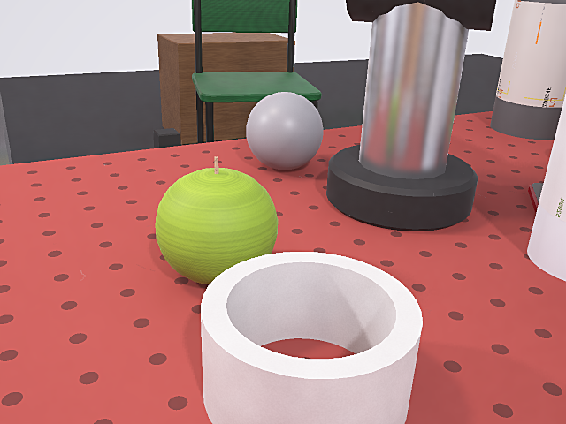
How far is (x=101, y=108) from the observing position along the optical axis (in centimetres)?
348.4

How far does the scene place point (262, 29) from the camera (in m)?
2.242

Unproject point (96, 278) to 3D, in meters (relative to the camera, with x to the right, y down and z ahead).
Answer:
(-0.118, 0.042, 0.353)

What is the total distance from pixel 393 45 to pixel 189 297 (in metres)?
0.230

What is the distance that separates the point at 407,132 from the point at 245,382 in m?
0.266

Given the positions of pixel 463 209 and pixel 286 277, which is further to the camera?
pixel 463 209

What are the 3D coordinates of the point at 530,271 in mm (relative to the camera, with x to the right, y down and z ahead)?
(169, 41, 381)

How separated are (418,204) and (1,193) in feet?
1.131

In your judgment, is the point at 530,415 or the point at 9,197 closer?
the point at 530,415

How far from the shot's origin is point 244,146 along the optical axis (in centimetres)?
61.2

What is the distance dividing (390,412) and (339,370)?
0.037 m

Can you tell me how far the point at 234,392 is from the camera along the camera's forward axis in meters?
0.223

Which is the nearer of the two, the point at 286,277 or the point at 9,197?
the point at 286,277

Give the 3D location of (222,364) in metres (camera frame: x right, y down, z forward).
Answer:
(-0.024, 0.061, 0.224)

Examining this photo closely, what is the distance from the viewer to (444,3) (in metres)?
0.379

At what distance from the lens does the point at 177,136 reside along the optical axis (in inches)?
71.26

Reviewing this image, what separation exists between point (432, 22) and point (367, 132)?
0.318 ft

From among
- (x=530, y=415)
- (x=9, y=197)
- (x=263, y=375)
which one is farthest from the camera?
(x=9, y=197)

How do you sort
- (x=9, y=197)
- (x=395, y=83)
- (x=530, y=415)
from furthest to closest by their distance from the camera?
(x=9, y=197) → (x=395, y=83) → (x=530, y=415)

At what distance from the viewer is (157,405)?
10.06 inches

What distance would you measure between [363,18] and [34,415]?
0.341 metres

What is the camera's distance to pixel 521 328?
32.1 centimetres

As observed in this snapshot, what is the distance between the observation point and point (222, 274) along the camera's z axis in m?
0.271
